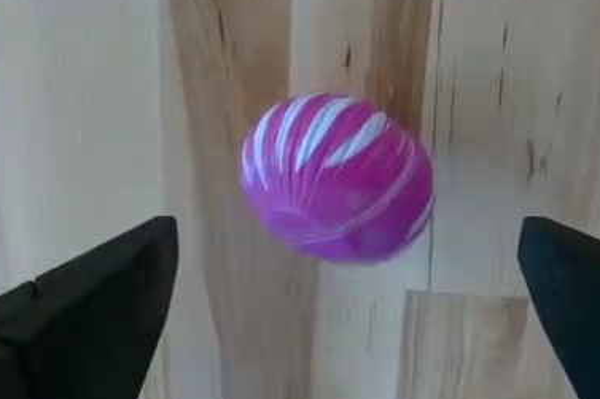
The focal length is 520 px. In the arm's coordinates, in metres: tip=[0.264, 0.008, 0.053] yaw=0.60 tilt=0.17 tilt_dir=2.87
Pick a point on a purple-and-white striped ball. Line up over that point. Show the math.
Purple-and-white striped ball: at (336, 166)
Spot straight below the gripper: (364, 204)
Error right in the image ≈ -0.008 m
Error up in the image ≈ 0.010 m
Image right, in the arm's axes = (cos(yaw), sin(yaw)) = (cos(0.60), sin(0.60)) = (0.825, 0.565)
Image up, in the arm's axes = (-sin(yaw), cos(yaw)) = (-0.565, 0.825)
Move = error right × image right + error up × image up = -0.008 × (0.825, 0.565) + 0.010 × (-0.565, 0.825) = (-0.012, 0.004) m
Goal = tip + move = (0.264, 0.008) + (-0.012, 0.004) = (0.252, 0.012) m
Distance to move = √((-0.012)² + 0.004²) = 0.013 m
Lined up before the move (within 0.02 m)? 0.013 < 0.02, so yes
